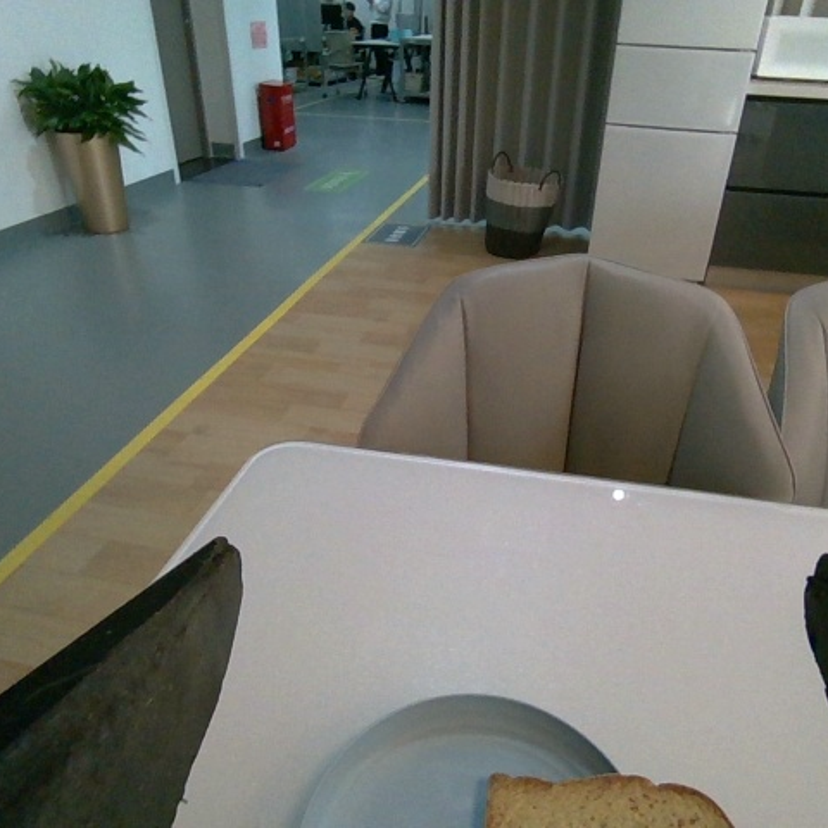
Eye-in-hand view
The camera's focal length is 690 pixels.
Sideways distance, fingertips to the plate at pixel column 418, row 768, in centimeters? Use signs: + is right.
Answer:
-3.4
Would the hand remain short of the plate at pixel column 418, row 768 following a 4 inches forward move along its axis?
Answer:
yes
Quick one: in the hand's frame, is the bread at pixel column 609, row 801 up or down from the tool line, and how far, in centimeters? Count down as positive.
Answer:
30.9
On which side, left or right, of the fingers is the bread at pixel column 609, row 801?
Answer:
right
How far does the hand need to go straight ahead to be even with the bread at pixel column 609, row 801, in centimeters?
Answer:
15.1
